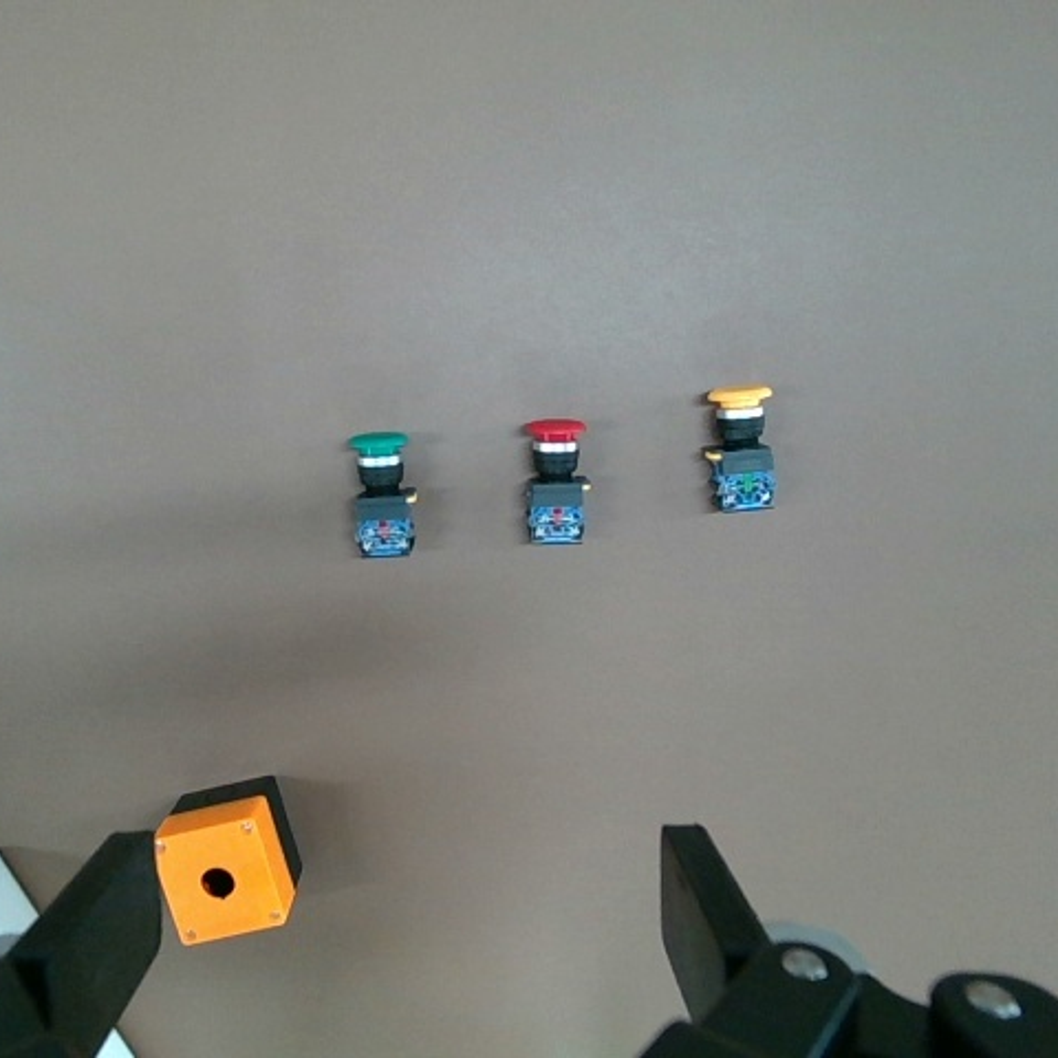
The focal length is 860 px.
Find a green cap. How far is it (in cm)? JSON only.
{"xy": [369, 446], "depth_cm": 53.3}
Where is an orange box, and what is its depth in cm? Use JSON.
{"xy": [228, 854], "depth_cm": 54.3}
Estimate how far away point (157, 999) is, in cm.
62.9
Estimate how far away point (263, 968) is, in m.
0.626
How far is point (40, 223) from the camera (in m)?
0.535
